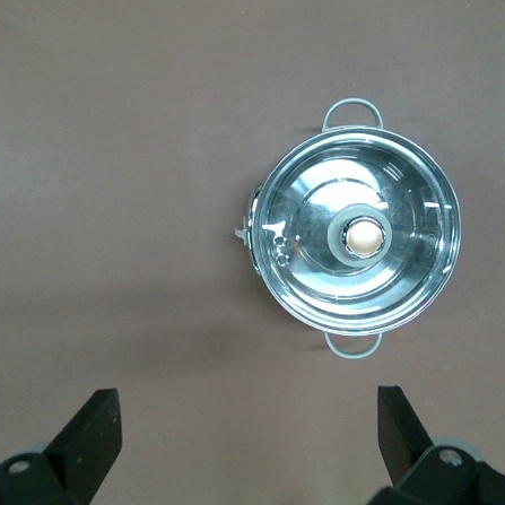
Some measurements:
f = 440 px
the steel pot at (351,231)_width	0.24 m.
